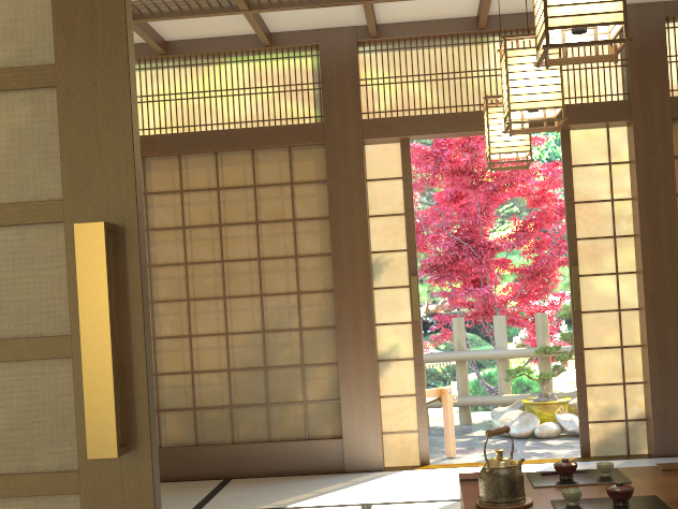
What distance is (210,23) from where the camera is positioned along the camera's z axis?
245 inches

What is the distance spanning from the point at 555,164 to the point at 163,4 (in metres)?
5.02

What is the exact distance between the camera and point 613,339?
6.41 meters

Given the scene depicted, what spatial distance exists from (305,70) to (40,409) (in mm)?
5496

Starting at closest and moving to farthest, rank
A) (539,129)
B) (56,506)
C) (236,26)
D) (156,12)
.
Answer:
(56,506) < (539,129) < (156,12) < (236,26)

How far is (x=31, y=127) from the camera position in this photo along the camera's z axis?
1.29 meters

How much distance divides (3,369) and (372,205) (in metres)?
5.38

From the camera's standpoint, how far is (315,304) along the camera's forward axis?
21.3 feet

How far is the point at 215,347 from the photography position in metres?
6.55

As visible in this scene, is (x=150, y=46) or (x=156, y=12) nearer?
(x=156, y=12)

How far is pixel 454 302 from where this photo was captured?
958 cm

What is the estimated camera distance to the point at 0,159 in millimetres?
1292

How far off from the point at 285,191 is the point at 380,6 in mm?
1380

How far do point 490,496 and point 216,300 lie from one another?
11.1 ft

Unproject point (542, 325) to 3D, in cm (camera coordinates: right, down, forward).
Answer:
(193, 68, 898)

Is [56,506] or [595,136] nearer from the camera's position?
[56,506]

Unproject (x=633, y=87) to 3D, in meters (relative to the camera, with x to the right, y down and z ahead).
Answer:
(1.94, -1.10, 6.27)

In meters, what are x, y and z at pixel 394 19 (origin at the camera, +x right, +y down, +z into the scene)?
(0.37, -1.56, 6.37)

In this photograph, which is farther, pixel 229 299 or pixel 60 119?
pixel 229 299

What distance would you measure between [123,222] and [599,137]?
5.65 metres

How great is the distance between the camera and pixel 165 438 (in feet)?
21.5

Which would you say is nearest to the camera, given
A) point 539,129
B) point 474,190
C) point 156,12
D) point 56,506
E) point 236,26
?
point 56,506

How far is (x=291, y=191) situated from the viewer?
654cm
